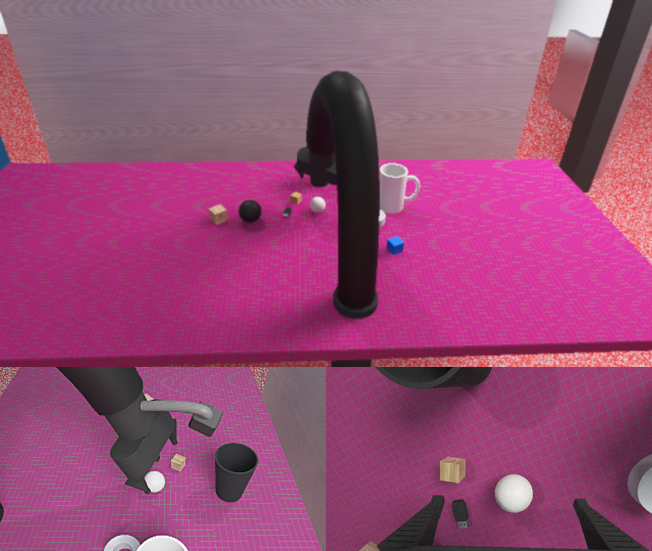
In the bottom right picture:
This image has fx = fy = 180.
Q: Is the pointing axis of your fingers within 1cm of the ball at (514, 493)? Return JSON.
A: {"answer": false}
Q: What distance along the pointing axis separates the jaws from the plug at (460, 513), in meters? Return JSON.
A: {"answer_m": 0.05}
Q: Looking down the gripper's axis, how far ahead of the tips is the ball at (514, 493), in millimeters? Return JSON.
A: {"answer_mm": 27}
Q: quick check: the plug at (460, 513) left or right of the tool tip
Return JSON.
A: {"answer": "left"}
